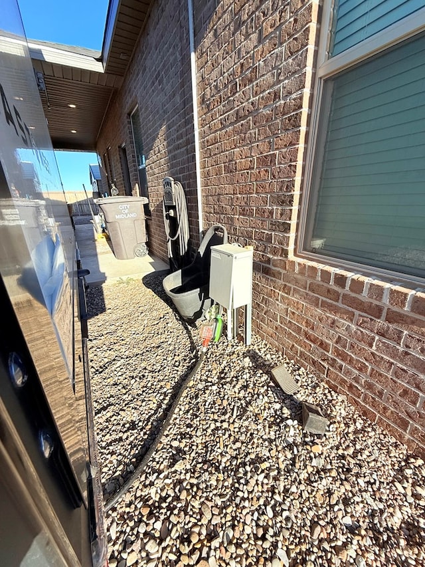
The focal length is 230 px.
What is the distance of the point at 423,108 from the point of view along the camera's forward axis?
1113 millimetres

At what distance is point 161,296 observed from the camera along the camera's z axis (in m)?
3.29

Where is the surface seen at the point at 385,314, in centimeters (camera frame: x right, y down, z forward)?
(96, 17, 127)

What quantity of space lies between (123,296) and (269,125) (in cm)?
273

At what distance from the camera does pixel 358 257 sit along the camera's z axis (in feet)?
4.79

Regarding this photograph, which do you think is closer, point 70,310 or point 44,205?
point 44,205

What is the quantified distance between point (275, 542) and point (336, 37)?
2.64 meters

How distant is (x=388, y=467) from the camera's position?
1223 millimetres

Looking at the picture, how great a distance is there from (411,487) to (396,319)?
83 cm

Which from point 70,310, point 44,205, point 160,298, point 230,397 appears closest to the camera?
point 44,205

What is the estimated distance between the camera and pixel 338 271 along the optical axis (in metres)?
1.47

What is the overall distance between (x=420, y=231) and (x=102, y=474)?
213cm

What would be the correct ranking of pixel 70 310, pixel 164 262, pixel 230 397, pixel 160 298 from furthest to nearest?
pixel 164 262, pixel 160 298, pixel 230 397, pixel 70 310

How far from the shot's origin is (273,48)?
1.59 metres

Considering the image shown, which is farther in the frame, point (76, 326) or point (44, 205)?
point (76, 326)

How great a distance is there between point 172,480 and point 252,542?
440 millimetres

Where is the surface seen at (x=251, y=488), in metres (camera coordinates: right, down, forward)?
(0.20, 1.03, 1.15)

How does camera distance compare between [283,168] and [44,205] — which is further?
[283,168]

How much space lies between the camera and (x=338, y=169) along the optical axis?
1496 millimetres

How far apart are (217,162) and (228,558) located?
2.82 meters

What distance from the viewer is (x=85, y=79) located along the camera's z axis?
195 inches

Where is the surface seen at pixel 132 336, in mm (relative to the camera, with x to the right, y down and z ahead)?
(-838, 557, 2391)

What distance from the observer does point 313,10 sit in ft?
4.36
